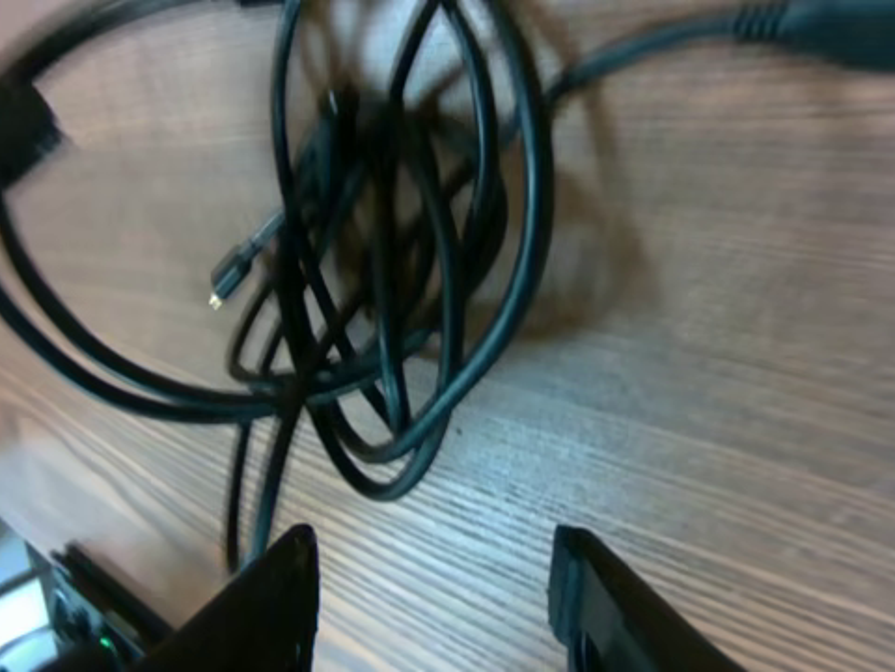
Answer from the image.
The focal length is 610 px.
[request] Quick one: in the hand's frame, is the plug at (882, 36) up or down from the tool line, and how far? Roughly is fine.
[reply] Roughly 8 cm up.
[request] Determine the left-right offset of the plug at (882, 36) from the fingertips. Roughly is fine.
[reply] Best guess: 9 cm to the right.
